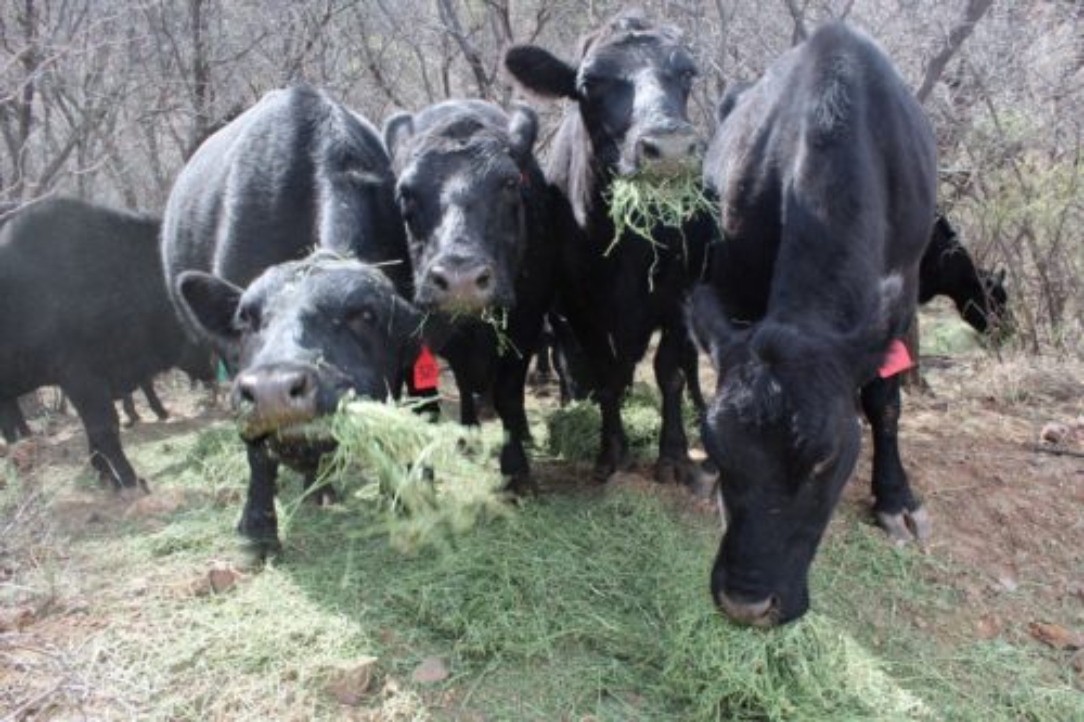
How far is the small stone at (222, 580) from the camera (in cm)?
400.4
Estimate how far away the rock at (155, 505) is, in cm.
518.4
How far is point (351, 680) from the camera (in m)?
3.30
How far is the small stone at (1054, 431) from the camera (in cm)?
541.4
